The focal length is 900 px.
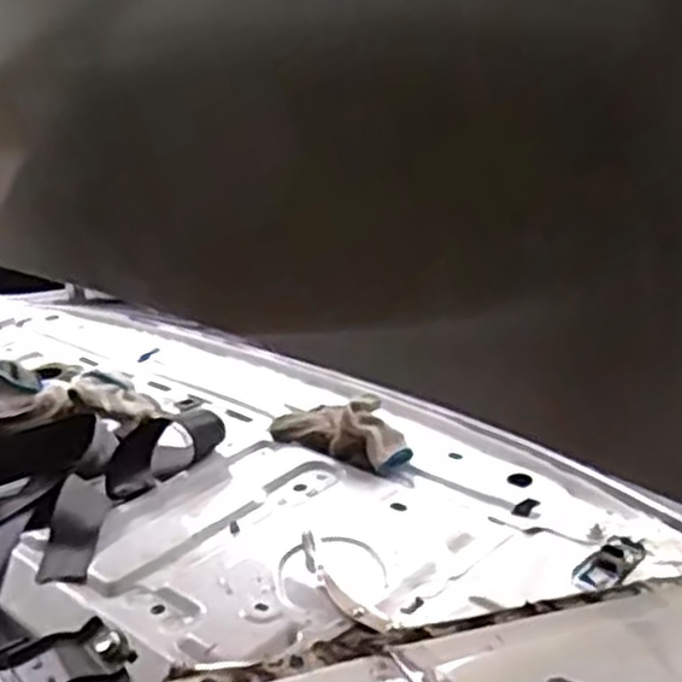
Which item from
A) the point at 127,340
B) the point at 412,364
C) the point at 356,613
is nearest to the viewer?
the point at 356,613

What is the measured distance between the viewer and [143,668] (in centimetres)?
62.6

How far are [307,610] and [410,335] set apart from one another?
21.7 cm

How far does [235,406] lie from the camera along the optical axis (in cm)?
99.6

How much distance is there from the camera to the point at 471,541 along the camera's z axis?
0.72 meters

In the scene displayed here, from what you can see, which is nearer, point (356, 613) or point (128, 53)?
point (356, 613)

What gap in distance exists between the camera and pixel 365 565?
680mm

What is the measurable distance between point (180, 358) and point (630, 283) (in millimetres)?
690

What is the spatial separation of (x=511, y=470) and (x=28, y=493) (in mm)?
463

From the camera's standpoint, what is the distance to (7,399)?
0.96 m

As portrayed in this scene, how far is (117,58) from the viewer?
4.313 ft

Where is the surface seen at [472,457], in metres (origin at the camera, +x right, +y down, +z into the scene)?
(0.125, 0.110, 0.840)

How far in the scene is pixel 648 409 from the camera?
58.6cm

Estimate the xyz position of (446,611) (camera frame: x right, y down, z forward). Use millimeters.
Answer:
(75, 193, 623)

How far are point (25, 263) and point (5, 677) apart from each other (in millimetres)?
599

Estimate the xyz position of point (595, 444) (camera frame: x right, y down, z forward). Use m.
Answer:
(0.176, 0.071, 0.613)

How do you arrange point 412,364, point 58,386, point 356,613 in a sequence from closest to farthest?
point 356,613 < point 412,364 < point 58,386

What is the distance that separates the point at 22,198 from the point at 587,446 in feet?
2.49

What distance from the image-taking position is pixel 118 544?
2.478 feet

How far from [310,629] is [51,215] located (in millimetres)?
627

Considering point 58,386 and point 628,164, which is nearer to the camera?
point 628,164

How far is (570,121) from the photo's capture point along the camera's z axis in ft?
1.81

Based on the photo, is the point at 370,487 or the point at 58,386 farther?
the point at 58,386
